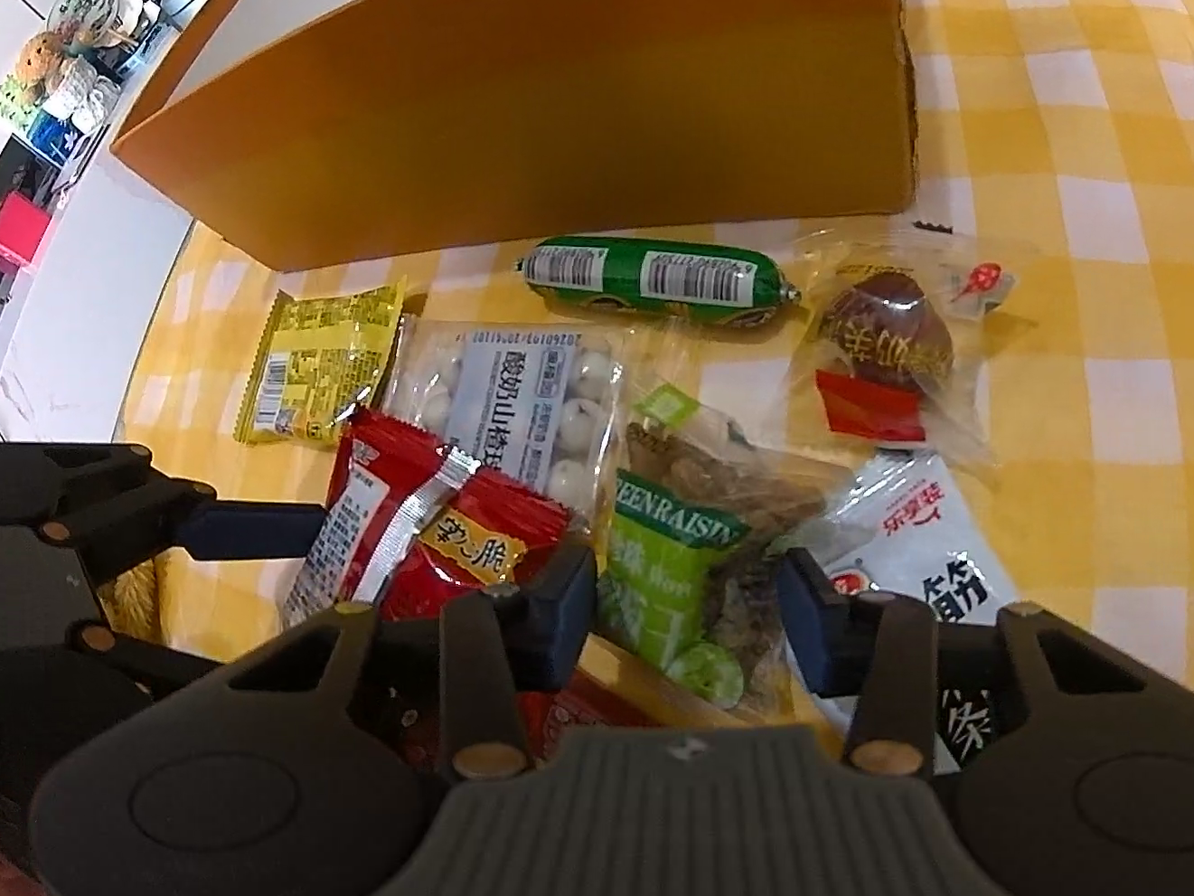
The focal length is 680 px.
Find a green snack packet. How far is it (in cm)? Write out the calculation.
Pixel: (702, 283)
Opposite edges: (655, 312), (662, 241)
Span in pixels = √((662 - 655)² + (312 - 241)²) = 71 px
Physical span ≈ 2.1 cm
Distance = focal length · physical span / span in pixels = 680 · 2.1 / 71 = 20.1 cm
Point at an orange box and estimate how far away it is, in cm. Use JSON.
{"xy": [527, 14], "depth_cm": 13.7}
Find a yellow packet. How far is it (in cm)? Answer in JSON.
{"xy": [321, 356], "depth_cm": 23.3}
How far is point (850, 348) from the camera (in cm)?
16.1
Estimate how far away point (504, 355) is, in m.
0.199
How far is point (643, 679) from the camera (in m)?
0.168
